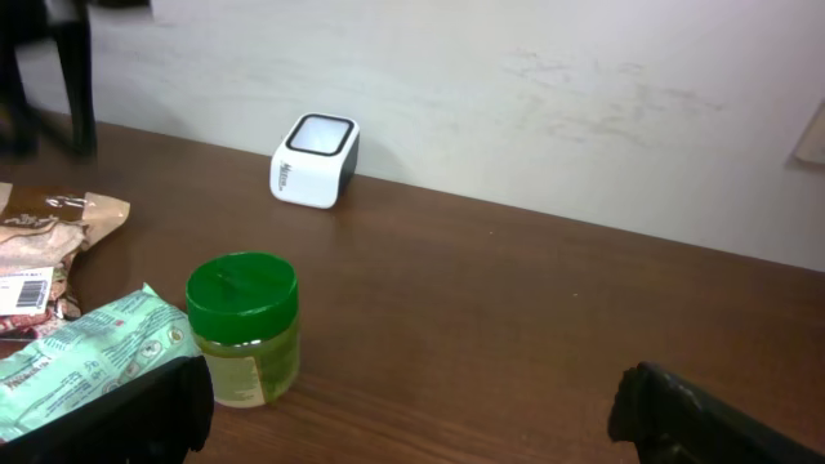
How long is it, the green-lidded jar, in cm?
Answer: Judging from the image, the green-lidded jar is about 10.0 centimeters long.
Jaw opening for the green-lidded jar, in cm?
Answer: The true width of the green-lidded jar is 6.0 centimeters.
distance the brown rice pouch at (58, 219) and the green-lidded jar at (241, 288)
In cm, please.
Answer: Between the brown rice pouch at (58, 219) and the green-lidded jar at (241, 288), the distance is 29.8 centimeters.
